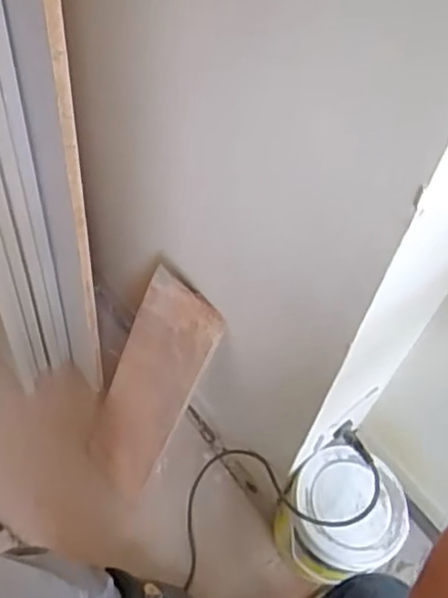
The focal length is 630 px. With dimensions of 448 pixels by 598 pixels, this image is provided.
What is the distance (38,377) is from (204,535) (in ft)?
1.422

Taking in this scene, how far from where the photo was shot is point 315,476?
1022 millimetres

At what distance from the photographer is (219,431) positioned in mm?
1231

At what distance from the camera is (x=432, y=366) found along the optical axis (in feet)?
3.126

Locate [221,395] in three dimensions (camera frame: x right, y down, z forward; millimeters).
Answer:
(-6, 177, 1213)

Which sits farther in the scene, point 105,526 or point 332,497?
point 105,526

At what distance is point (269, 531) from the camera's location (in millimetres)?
1176

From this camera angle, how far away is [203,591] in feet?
3.719

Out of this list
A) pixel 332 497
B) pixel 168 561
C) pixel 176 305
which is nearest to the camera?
pixel 176 305

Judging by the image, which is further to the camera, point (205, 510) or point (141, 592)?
point (205, 510)

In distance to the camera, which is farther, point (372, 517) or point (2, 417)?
point (2, 417)

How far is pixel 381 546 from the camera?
38.76 inches

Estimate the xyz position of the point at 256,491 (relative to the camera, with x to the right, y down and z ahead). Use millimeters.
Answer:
(57, 348, 1206)

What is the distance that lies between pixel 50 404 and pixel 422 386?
0.697m

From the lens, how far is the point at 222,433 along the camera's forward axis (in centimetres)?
122.7

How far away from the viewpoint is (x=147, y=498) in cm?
119.7

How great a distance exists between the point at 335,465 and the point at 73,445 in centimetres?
50.3

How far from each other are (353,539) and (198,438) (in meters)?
0.373

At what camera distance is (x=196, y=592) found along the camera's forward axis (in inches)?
44.57

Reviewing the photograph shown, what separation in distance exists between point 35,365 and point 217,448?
39.3 centimetres

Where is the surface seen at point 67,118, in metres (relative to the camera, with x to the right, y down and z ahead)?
(-0.177, -0.204, 0.687)

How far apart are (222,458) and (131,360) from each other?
0.973 ft

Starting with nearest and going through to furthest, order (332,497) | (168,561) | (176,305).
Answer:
(176,305) < (332,497) < (168,561)
